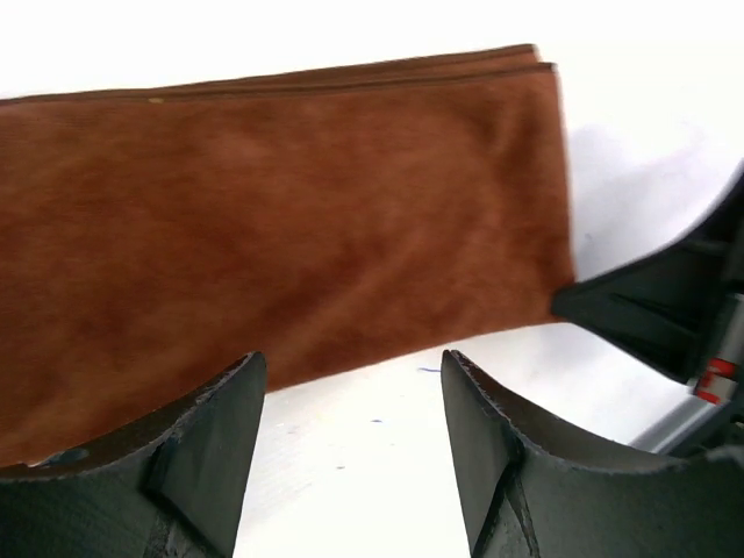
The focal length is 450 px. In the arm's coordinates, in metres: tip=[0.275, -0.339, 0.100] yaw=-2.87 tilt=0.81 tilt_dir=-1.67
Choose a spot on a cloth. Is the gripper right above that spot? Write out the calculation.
Cloth: pixel (190, 227)
Going straight down, the gripper lands at: (303, 317)
Error right in the image ≈ -0.050 m
Error up in the image ≈ 0.044 m
Image right, in the arm's axes = (cos(yaw), sin(yaw)) = (cos(-2.87), sin(-2.87)) = (-0.963, -0.268)
Image up, in the arm's axes = (-sin(yaw), cos(yaw)) = (0.268, -0.963)
Move = error right * image right + error up * image up = -0.050 * (-0.963, -0.268) + 0.044 * (0.268, -0.963) = (0.060, -0.029) m
Target = tip + move = (0.275, -0.339) + (0.060, -0.029) = (0.335, -0.368) m
Length of the move = sqrt(0.060^2 + (-0.029)^2) = 0.067 m
Lined up (within 0.02 m)? 0.067 >= 0.02, so no
